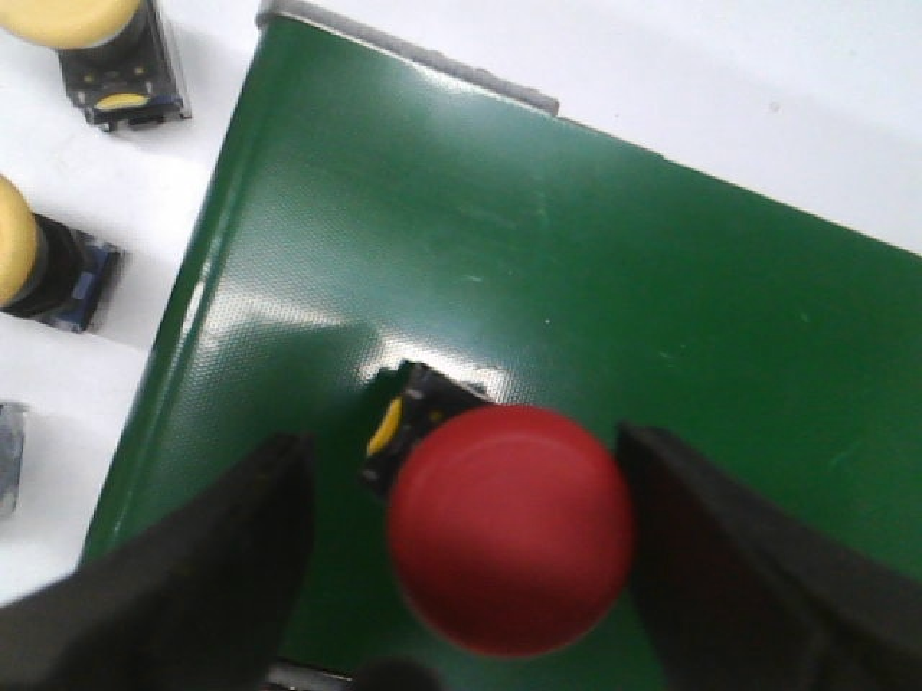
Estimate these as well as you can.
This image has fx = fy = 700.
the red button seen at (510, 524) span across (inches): 1.5
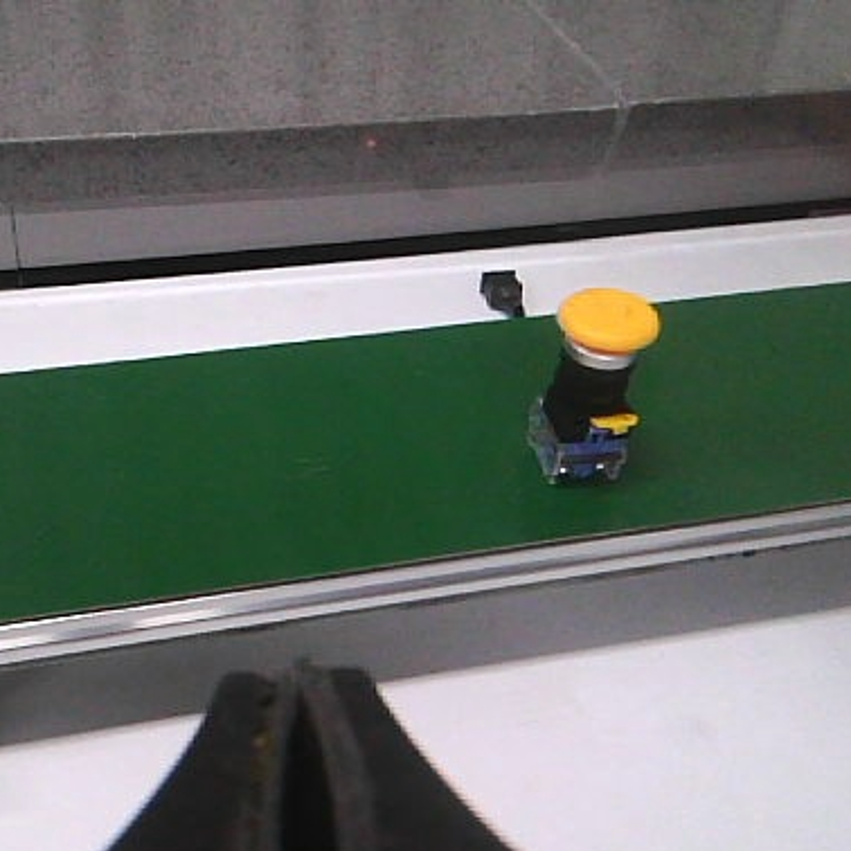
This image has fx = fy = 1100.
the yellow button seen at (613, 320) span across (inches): 1.4
